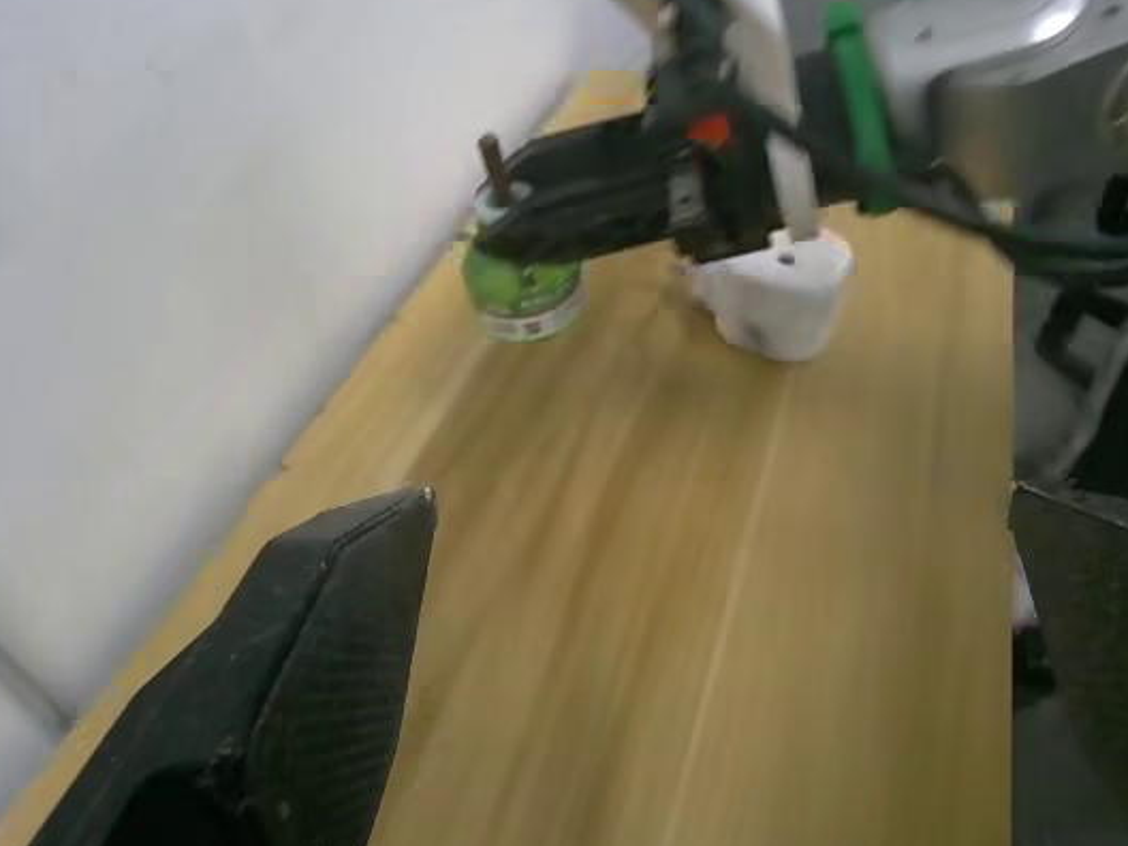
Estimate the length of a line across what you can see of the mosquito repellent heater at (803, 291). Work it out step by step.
Real size ≈ 6.6 cm
Edge pixels: (715, 325), (853, 272)
Size in the image = √((853 - 715)² + (325 - 272)²) = 148 px
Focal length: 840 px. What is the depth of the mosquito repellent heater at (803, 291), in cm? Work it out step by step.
Distance from the camera = focal length · real size / size in the image = 840 · 6.6 / 148 = 37.5 cm
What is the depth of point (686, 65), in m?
0.22
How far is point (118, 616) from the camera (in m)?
0.29
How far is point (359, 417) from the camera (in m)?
0.36
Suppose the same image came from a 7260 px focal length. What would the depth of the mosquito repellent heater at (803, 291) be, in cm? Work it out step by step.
Distance from the camera = focal length · real size / size in the image = 7260 · 6.6 / 148 = 323.8 cm
